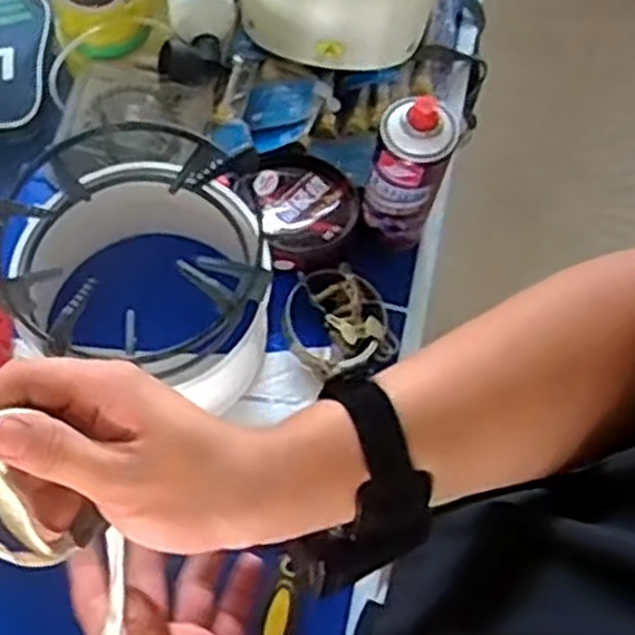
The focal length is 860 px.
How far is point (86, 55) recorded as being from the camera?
86.6 centimetres

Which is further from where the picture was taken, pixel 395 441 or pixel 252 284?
pixel 252 284

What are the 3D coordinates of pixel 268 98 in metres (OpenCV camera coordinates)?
(-0.052, -0.225, 0.882)

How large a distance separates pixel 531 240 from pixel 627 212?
186 mm

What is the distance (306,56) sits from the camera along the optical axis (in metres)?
0.873

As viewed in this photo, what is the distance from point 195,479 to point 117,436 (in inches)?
1.42

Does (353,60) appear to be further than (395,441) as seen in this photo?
Yes

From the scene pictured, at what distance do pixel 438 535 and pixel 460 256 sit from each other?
1.336 metres

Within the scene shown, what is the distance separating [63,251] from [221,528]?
0.531 metres

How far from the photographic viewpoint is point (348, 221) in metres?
0.835

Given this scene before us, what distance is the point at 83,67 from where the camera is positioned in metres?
0.872

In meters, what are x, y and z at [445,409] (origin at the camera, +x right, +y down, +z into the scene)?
(0.059, 0.043, 0.414)

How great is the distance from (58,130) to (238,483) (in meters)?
0.603

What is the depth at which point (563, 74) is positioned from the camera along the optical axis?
2184mm

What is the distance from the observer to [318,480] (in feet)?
1.240

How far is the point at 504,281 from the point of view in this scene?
1.828 meters

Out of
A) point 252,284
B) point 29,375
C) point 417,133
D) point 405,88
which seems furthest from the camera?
point 405,88

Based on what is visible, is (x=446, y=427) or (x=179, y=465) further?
(x=446, y=427)

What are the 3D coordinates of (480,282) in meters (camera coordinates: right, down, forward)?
(0.328, -0.072, 1.823)

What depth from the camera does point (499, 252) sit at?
1841 mm

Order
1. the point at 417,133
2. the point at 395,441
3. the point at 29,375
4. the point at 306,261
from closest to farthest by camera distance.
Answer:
the point at 29,375 → the point at 395,441 → the point at 417,133 → the point at 306,261

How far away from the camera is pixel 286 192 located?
0.841 m

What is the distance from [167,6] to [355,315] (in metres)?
0.372
